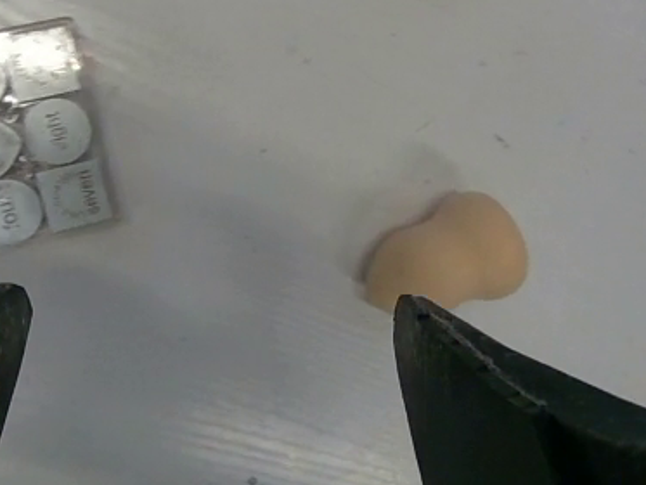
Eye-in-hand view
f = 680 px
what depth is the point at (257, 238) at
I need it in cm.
23.8 cm.
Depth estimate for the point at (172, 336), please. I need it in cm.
23.4 cm or so.
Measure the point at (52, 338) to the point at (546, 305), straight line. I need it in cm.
About 19.4 cm, straight-line.
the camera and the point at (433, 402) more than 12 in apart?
No
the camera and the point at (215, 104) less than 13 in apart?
Yes
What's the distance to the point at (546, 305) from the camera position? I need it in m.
Its depth is about 0.290 m.
